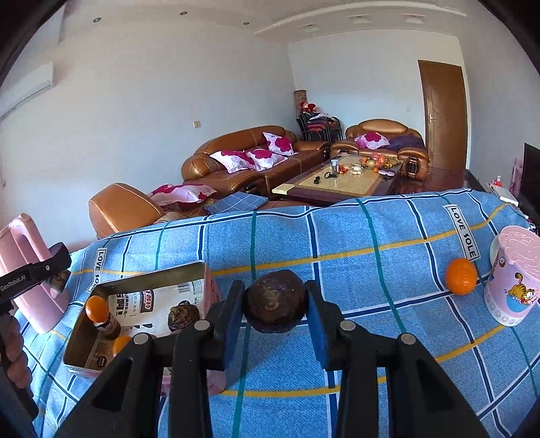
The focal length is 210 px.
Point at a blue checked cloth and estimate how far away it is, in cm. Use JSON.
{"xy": [240, 201], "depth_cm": 142.1}
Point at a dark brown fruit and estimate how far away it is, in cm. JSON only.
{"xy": [274, 305], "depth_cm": 10.0}
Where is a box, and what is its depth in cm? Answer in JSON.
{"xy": [130, 283], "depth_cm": 23.5}
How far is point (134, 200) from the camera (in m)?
0.93
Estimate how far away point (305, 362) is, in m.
0.16
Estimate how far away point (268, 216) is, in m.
0.29
